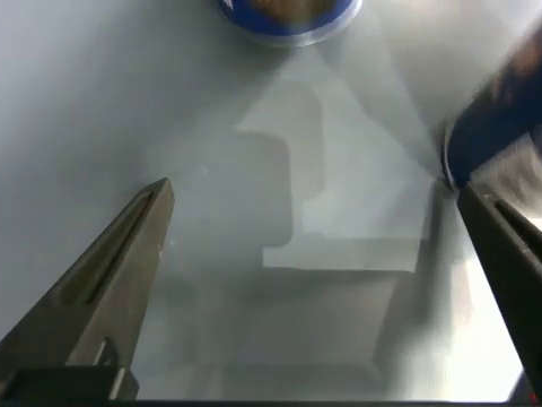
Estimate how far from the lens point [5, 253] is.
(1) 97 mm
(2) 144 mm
2
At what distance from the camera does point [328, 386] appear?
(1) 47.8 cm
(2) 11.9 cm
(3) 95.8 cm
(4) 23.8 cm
2
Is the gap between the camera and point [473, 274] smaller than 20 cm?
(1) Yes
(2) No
1
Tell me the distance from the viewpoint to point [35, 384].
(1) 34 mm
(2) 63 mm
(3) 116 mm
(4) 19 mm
2
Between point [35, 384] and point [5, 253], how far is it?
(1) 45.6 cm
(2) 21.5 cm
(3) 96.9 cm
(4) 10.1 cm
4
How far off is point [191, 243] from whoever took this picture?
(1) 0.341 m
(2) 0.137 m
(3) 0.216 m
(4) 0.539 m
2
